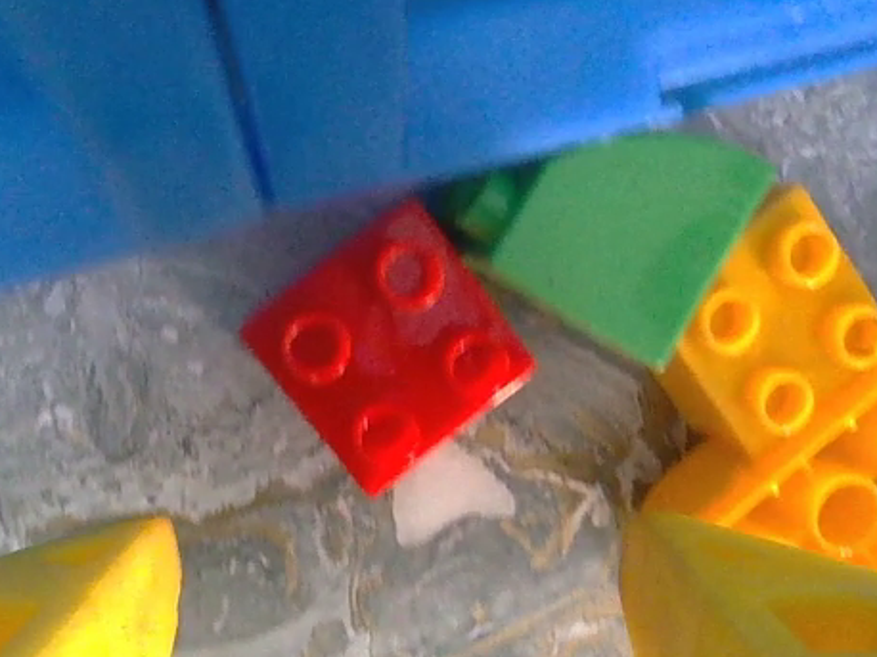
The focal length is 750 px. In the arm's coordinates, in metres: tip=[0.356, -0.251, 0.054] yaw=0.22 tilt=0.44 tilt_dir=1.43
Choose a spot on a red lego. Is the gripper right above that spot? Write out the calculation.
Red lego: pixel (387, 341)
Where the gripper would land: (379, 512)
Offset right in the picture ≈ 0.001 m
Offset up in the picture ≈ 0.025 m
Picture right, in the arm's axes = (cos(yaw), sin(yaw)) = (cos(0.22), sin(0.22)) = (0.976, 0.218)
Picture up, in the arm's axes = (-sin(yaw), cos(yaw)) = (-0.218, 0.976)
Move = offset right × picture right + offset up × picture up = 0.001 × (0.976, 0.218) + 0.025 × (-0.218, 0.976) = (-0.004, 0.025) m
Target = tip + move = (0.356, -0.251) + (-0.004, 0.025) = (0.352, -0.226) m
Length of the move = √((-0.004)² + 0.025²) = 0.025 m
Lined up (within 0.02 m)? 0.025 ≥ 0.02, so no
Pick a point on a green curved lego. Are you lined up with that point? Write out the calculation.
Green curved lego: pixel (621, 230)
Where the gripper would land: (379, 512)
Offset right in the picture ≈ 0.031 m
Offset up in the picture ≈ 0.040 m
Picture right, in the arm's axes = (cos(yaw), sin(yaw)) = (cos(0.22), sin(0.22)) = (0.976, 0.218)
Picture up, in the arm's axes = (-sin(yaw), cos(yaw)) = (-0.218, 0.976)
Move = offset right × picture right + offset up × picture up = 0.031 × (0.976, 0.218) + 0.040 × (-0.218, 0.976) = (0.022, 0.046) m
Target = tip + move = (0.356, -0.251) + (0.022, 0.046) = (0.378, -0.205) m
Length of the move = √(0.022² + 0.046²) = 0.051 m
Lined up (within 0.02 m)? 0.051 ≥ 0.02, so no
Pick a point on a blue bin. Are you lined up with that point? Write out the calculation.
Blue bin: pixel (85, 39)
Where the gripper would land: (379, 512)
Offset right in the picture ≈ -0.026 m
Offset up in the picture ≈ 0.051 m
Picture right, in the arm's axes = (cos(yaw), sin(yaw)) = (cos(0.22), sin(0.22)) = (0.976, 0.218)
Picture up, in the arm's axes = (-sin(yaw), cos(yaw)) = (-0.218, 0.976)
Move = offset right × picture right + offset up × picture up = -0.026 × (0.976, 0.218) + 0.051 × (-0.218, 0.976) = (-0.036, 0.044) m
Target = tip + move = (0.356, -0.251) + (-0.036, 0.044) = (0.320, -0.207) m
Length of the move = √((-0.036)² + 0.044²) = 0.057 m
Lined up (within 0.02 m)? 0.057 ≥ 0.02, so no
